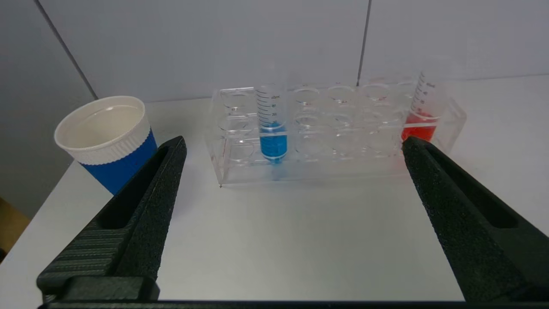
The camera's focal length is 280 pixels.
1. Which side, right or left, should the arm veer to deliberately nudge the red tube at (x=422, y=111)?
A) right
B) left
A) right
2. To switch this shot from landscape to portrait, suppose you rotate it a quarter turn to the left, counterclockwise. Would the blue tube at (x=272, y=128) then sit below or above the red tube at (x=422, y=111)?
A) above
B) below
B) below
